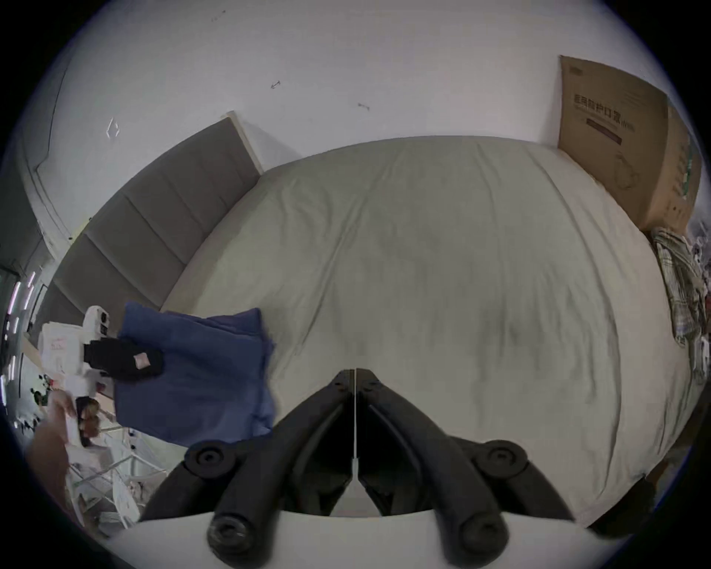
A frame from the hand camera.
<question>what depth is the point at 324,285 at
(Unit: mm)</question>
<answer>333 millimetres</answer>
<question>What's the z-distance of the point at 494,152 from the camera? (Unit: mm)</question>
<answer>508 millimetres</answer>
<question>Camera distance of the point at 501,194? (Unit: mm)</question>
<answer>371 millimetres</answer>
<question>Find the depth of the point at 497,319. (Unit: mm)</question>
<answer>228 millimetres</answer>
